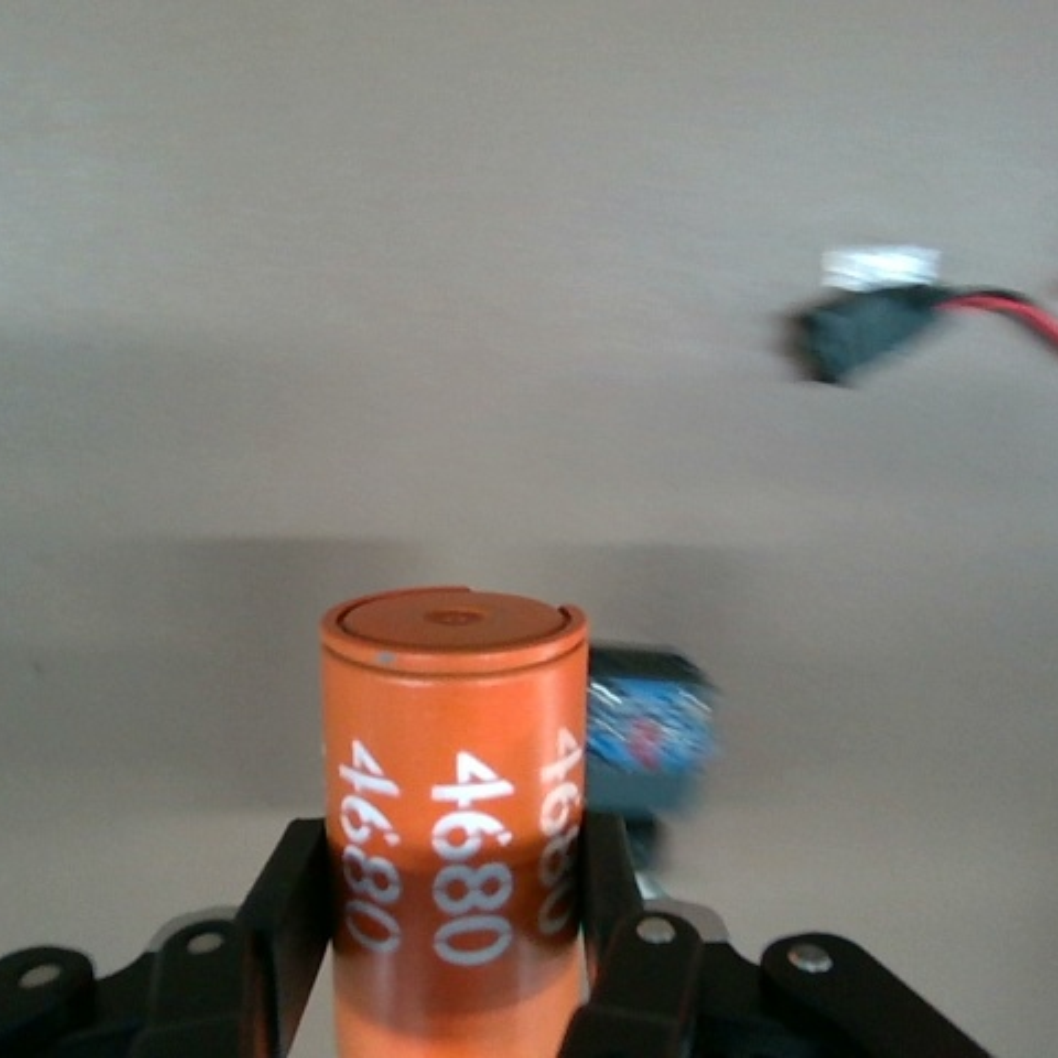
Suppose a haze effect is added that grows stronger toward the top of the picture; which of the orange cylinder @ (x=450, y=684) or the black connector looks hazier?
the black connector

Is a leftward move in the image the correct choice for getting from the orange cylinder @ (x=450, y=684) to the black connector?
no

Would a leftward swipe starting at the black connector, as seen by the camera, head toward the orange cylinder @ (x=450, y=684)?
yes

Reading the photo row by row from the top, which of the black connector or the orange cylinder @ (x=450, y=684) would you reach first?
the black connector

